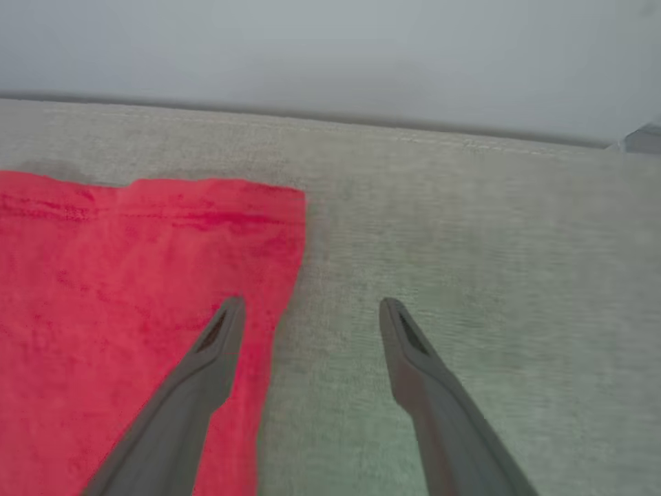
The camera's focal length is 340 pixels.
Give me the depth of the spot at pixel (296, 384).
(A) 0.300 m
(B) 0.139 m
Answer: B
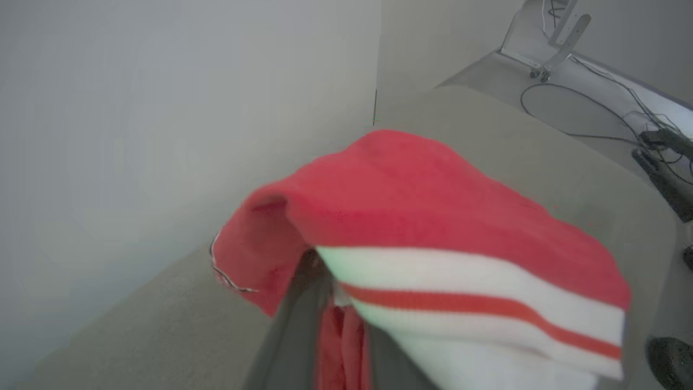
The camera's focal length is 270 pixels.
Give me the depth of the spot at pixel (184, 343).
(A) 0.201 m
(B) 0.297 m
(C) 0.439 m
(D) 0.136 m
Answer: B
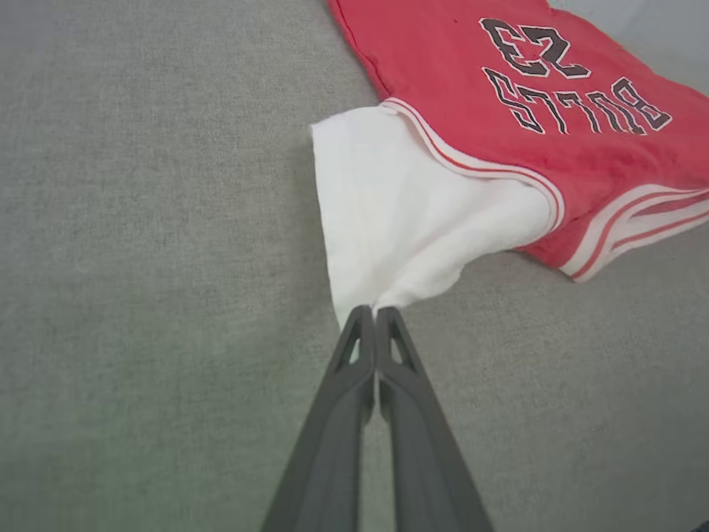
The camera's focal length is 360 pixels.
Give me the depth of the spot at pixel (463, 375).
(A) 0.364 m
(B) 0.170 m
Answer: B
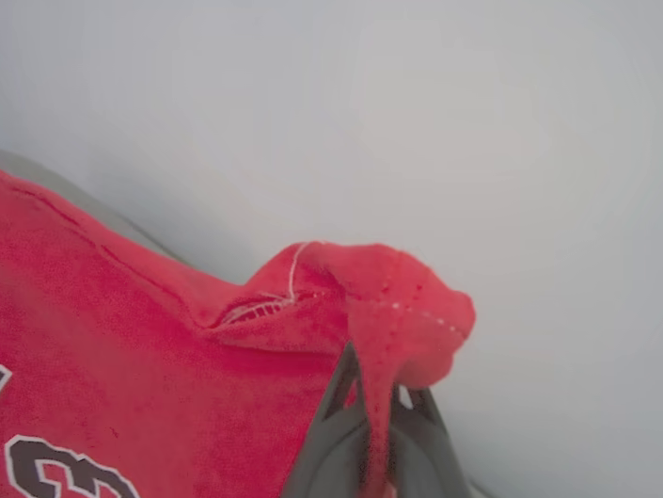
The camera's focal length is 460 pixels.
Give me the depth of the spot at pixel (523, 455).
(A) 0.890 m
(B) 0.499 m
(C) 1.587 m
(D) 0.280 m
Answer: B
